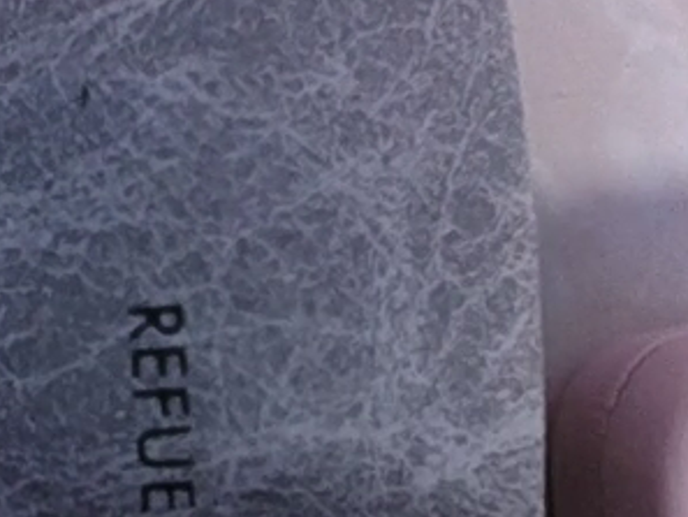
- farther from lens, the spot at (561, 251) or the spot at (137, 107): the spot at (561, 251)
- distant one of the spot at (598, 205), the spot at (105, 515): the spot at (598, 205)
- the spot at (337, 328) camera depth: 2.5 inches
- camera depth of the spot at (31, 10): 2.4 inches
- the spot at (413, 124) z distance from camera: 2.6 inches
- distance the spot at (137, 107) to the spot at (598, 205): 3.0 inches
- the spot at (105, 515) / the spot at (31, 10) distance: 1.6 inches
